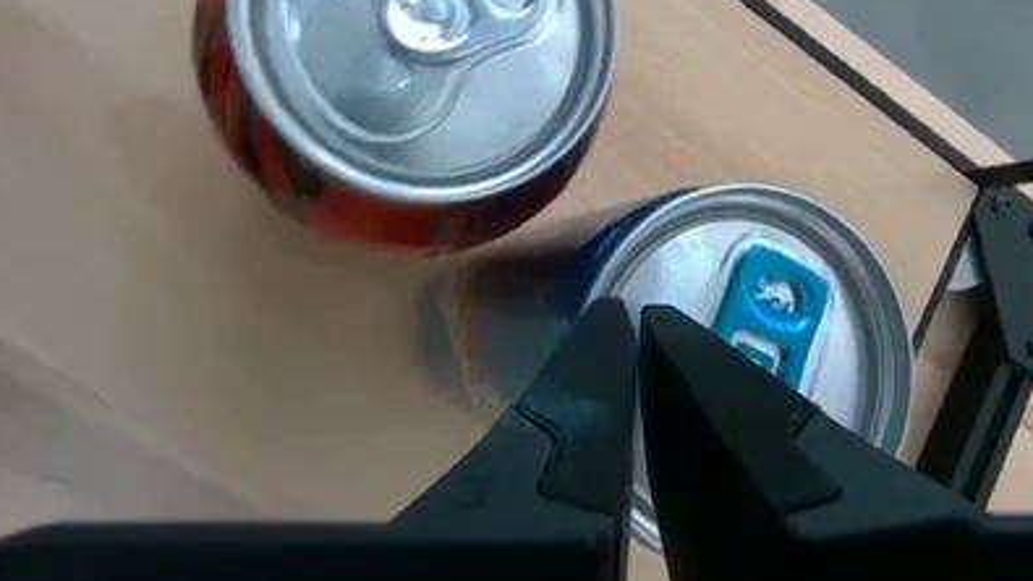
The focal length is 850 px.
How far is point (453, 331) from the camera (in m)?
0.238
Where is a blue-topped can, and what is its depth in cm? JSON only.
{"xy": [503, 304], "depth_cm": 24.3}
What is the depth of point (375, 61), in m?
0.116
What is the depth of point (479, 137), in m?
0.119
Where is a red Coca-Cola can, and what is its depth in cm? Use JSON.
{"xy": [404, 24], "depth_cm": 11.6}
